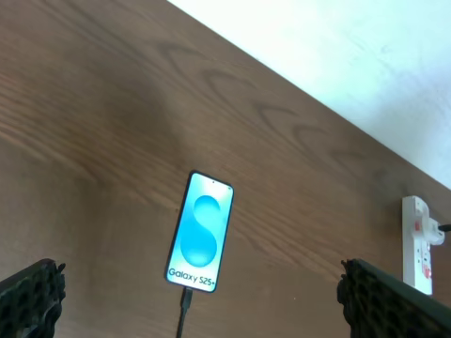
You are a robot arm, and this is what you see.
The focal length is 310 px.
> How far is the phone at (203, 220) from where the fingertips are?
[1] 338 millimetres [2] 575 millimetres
1
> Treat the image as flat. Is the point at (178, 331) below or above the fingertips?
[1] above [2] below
2
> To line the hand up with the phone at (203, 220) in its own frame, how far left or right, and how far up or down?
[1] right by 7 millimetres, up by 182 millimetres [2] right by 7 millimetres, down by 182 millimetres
2
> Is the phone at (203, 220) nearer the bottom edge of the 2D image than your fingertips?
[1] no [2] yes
1
